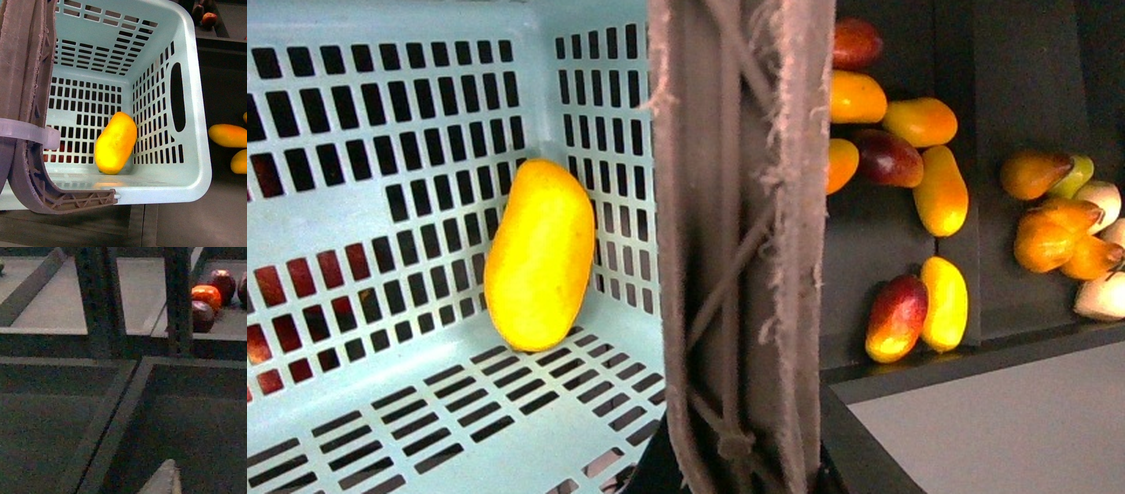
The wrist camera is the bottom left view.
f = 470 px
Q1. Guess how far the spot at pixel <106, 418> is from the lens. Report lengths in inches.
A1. Around 29.4 inches

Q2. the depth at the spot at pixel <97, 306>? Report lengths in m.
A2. Around 0.880 metres

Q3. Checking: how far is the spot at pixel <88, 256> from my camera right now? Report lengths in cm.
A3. Around 83.6 centimetres

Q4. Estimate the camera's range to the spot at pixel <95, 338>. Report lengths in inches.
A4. Around 36.2 inches

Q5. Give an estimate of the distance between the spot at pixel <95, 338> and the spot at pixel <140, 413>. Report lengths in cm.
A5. Around 20.0 centimetres

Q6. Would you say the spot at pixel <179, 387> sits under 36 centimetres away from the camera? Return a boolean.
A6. False

